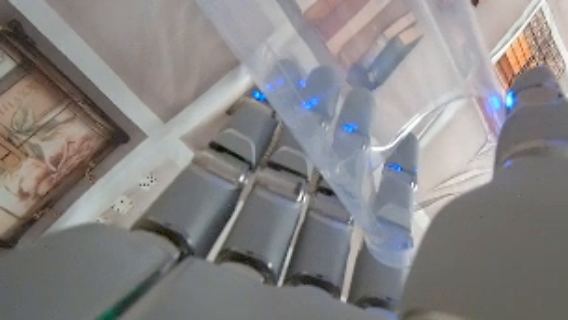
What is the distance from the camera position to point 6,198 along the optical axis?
0.406m

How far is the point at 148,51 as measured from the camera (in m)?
0.415

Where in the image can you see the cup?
(326,28)

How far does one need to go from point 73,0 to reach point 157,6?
0.195 ft

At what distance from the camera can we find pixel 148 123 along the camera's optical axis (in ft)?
1.411

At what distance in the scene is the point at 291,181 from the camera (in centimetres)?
13.1

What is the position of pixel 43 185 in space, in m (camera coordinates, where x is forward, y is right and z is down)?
(0.414, -0.195, 0.022)

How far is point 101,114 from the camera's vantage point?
419 mm

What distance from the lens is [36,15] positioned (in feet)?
1.278

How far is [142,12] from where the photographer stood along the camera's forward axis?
1.331 feet

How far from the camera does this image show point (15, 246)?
41.0cm

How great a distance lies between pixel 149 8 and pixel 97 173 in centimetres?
14.5

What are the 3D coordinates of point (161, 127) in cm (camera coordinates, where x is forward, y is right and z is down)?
(43.3, -10.8, -2.7)
